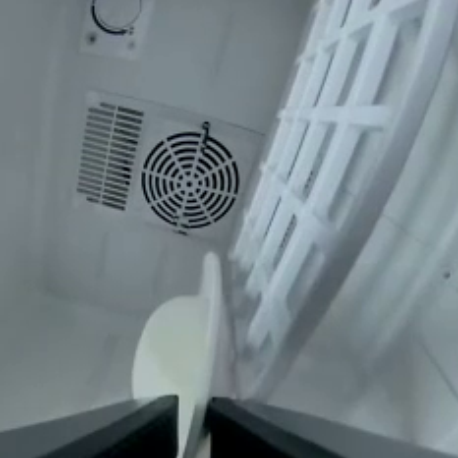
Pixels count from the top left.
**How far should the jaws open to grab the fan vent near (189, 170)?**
approximately 79 mm

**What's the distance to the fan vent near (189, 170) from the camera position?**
approximately 234 mm

